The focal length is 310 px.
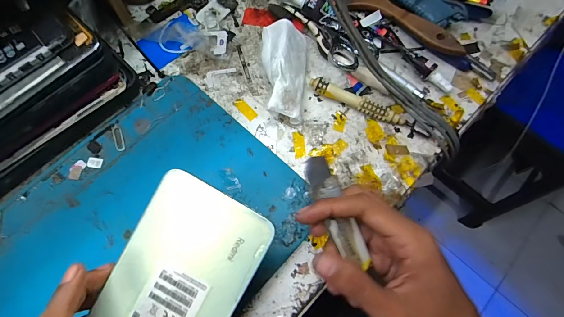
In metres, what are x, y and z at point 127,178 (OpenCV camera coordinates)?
(-0.133, 0.018, 0.266)

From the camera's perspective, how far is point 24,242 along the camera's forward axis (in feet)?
0.810

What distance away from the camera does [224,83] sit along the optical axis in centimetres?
30.3

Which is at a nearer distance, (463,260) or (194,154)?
(194,154)

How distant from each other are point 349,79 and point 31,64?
0.840ft

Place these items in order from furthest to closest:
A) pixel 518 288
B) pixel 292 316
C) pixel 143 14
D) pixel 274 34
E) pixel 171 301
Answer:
pixel 518 288, pixel 143 14, pixel 274 34, pixel 292 316, pixel 171 301

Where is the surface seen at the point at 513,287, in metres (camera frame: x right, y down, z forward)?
(0.792, 0.443, 1.060)

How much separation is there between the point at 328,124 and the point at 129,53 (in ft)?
0.701

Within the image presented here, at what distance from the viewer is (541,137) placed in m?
0.742

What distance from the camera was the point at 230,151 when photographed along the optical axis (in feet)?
0.902

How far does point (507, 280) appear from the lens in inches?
42.13

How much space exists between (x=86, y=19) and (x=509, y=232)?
1336 mm

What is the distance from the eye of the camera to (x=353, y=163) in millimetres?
275

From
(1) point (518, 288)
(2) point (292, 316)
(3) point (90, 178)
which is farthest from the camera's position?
(1) point (518, 288)

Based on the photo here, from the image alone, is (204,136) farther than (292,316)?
Yes

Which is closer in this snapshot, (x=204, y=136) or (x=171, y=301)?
(x=171, y=301)

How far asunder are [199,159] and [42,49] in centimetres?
13.4

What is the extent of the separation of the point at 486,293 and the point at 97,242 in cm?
124.9

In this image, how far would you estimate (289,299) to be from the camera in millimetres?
236

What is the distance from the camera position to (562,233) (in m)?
1.105

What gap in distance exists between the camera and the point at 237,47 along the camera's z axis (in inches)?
12.53

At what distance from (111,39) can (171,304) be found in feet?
0.878

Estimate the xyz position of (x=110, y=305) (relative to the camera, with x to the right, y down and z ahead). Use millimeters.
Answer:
(-105, 89, 189)
